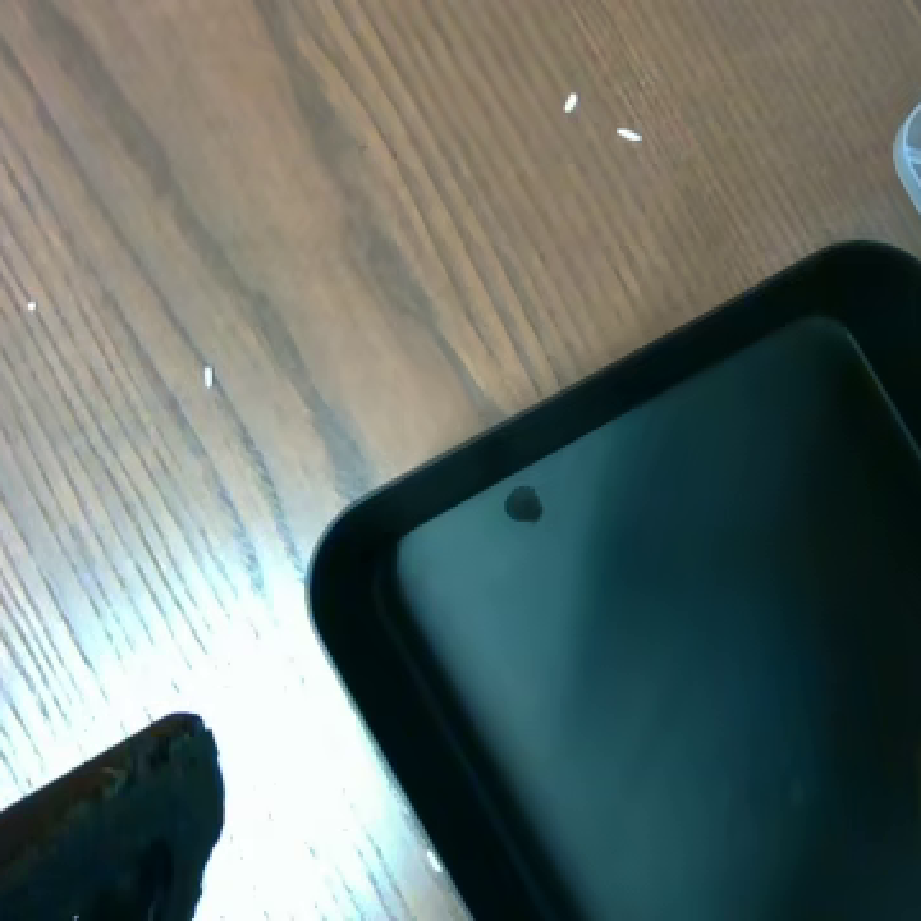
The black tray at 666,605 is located 16 cm from the end effector's fingertips.
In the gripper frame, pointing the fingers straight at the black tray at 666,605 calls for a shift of 3 cm right and 8 cm down.
